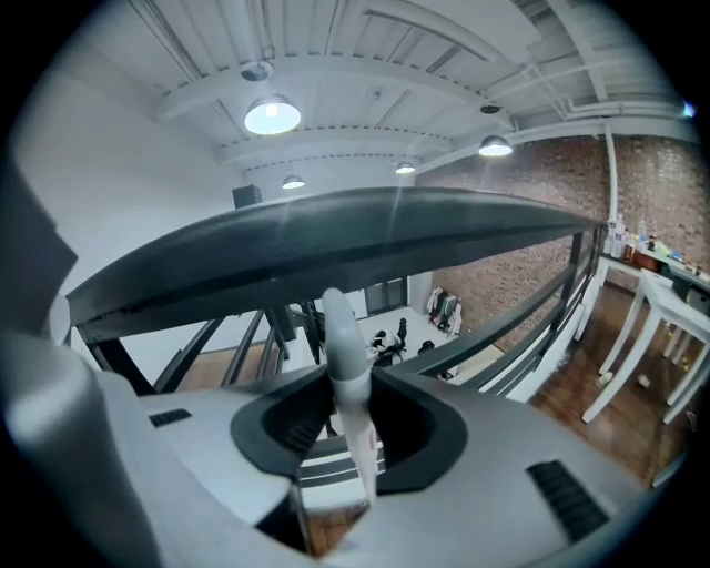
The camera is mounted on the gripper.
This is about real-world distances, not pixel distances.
The straight-line distance between point (344, 221) and point (340, 175) is 5422 mm.
For point (486, 369) versus point (246, 190), closer to the camera is point (486, 369).
The camera depth at point (273, 321) is 1035 mm.
